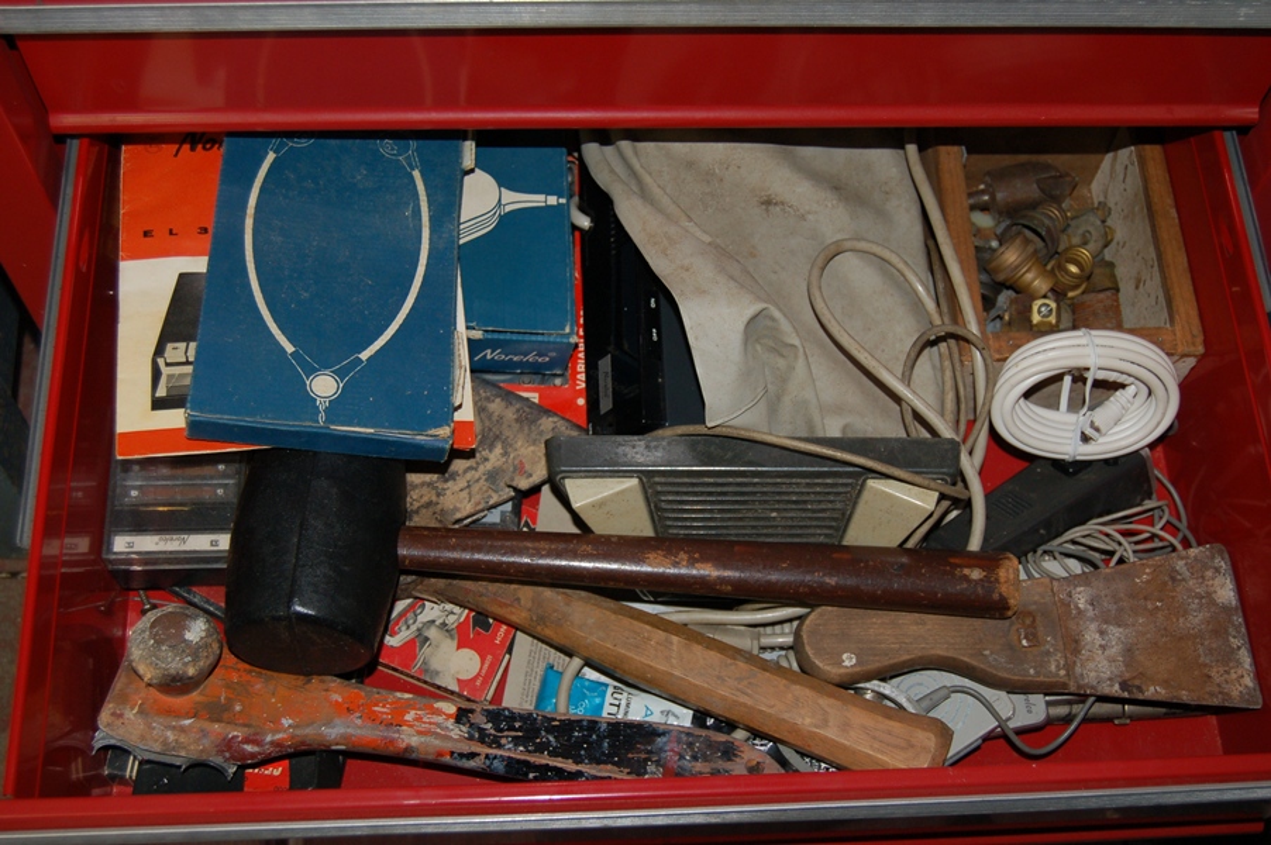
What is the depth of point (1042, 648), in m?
0.74
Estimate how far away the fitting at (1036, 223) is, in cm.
85.8
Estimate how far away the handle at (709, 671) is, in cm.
72.9
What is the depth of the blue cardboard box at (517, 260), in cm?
80.2
